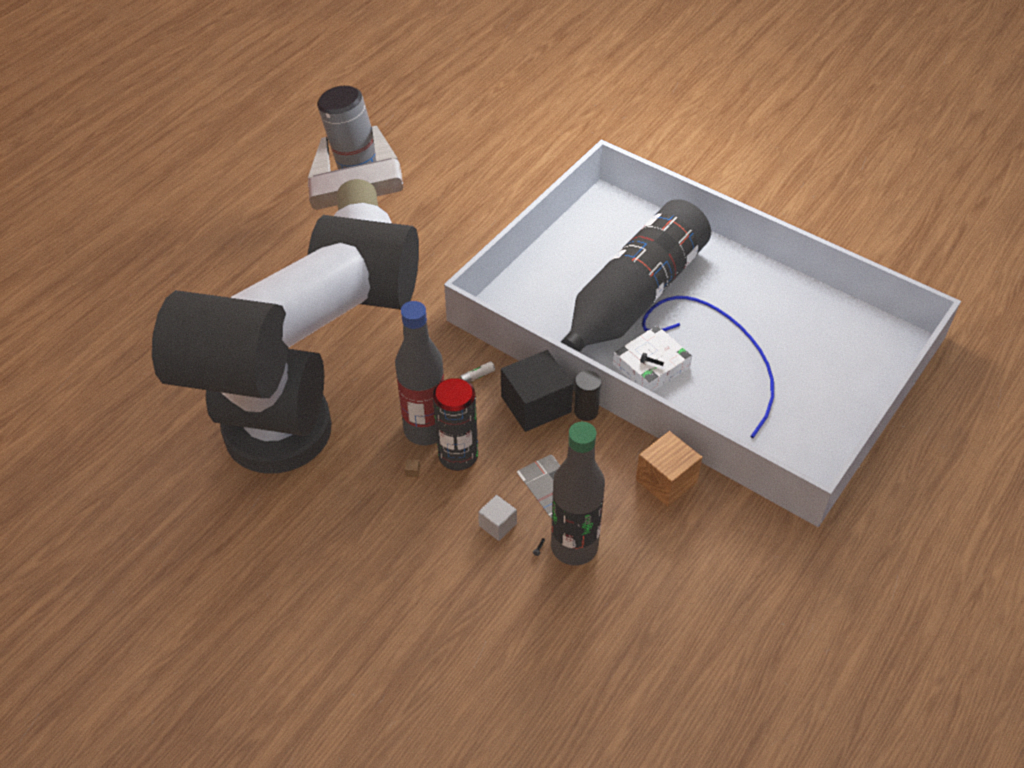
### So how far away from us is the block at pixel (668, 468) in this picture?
Approximately 1.42 metres

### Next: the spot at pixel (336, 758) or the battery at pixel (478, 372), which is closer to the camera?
The spot at pixel (336, 758)

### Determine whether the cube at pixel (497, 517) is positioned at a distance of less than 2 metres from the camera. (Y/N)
Y

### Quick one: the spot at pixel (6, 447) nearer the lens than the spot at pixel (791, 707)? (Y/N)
N

